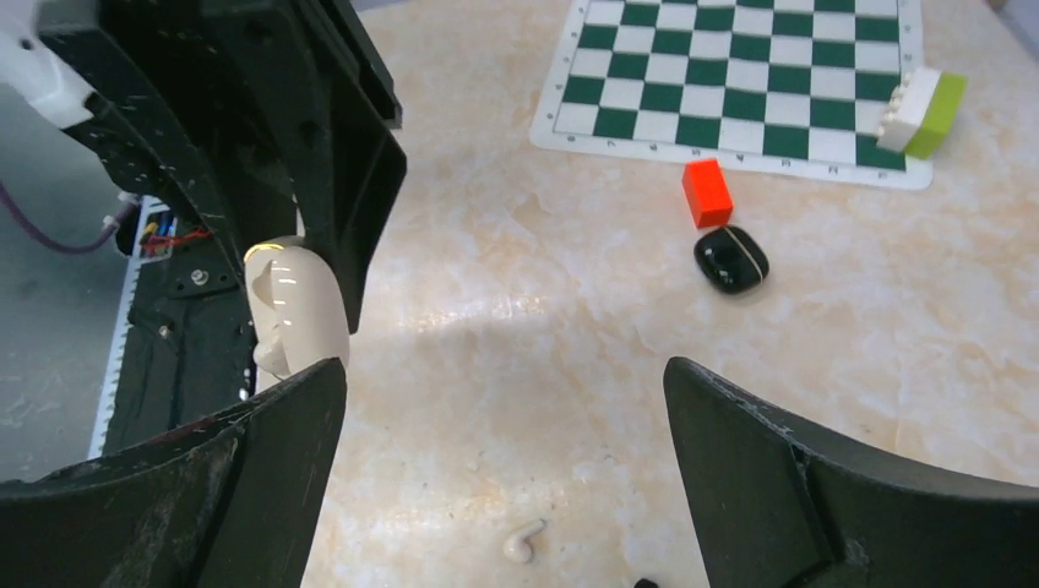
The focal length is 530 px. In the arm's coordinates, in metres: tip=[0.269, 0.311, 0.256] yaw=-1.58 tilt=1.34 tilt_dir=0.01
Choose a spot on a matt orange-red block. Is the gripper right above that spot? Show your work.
Matt orange-red block: pixel (705, 186)
Going straight down, the gripper lands at: (544, 488)
Gap right in the picture ≈ 0.133 m
Gap up in the picture ≈ 0.220 m
Picture right, in the arm's axes = (cos(yaw), sin(yaw)) = (cos(-1.58), sin(-1.58)) = (-0.009, -1.000)
Picture up, in the arm's axes = (-sin(yaw), cos(yaw)) = (1.000, -0.009)
Move = gap right · picture right + gap up · picture up = 0.133 · (-0.009, -1.000) + 0.220 · (1.000, -0.009) = (0.219, -0.135) m
New position = tip + move = (0.269, 0.311) + (0.219, -0.135) = (0.488, 0.176) m
Length of the move = √(0.219² + (-0.135)²) = 0.257 m
Lined up (within 0.02 m)? 0.257 ≥ 0.02, so no
